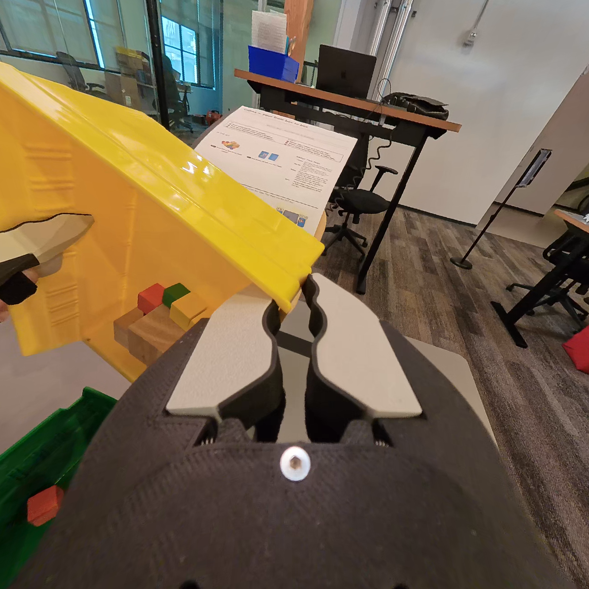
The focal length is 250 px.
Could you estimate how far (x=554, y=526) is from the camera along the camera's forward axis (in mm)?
1014

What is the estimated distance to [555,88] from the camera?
10.048 ft

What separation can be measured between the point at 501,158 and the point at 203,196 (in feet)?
16.235

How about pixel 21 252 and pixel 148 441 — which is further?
pixel 21 252

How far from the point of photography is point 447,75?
323.4cm

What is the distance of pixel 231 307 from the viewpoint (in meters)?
0.099

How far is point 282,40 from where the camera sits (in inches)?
48.32

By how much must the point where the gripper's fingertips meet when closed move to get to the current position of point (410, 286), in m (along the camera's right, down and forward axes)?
(1.077, -0.066, 2.151)

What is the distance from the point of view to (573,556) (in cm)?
94.7

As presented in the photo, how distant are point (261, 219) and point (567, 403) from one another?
234.4cm

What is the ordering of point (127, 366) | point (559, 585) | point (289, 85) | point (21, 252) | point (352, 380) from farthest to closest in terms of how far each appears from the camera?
point (289, 85), point (127, 366), point (21, 252), point (352, 380), point (559, 585)

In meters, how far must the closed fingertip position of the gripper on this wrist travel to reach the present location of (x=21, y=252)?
0.202

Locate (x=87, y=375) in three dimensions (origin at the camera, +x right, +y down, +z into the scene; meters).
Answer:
(-0.371, 0.145, 0.444)

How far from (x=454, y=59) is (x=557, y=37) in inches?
40.98

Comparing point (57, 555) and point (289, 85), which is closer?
point (57, 555)

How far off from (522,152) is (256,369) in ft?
16.713

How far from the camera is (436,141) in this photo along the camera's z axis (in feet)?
11.889

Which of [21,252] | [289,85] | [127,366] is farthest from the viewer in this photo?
[289,85]

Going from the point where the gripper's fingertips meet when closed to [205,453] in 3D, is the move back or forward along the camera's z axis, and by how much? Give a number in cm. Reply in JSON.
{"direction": "back", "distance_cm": 9.3}

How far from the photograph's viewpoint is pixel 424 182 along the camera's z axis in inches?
155.64

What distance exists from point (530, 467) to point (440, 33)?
4521mm

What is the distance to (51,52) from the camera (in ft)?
12.558

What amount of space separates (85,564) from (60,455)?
430 mm

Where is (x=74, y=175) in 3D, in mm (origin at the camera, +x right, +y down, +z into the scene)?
(-172, -93, 193)

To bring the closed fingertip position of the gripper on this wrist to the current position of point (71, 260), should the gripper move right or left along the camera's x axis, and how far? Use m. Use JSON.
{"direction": "left", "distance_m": 0.207}

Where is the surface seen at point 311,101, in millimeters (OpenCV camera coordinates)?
(99, -1097, 1404)

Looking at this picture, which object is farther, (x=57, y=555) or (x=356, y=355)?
(x=356, y=355)
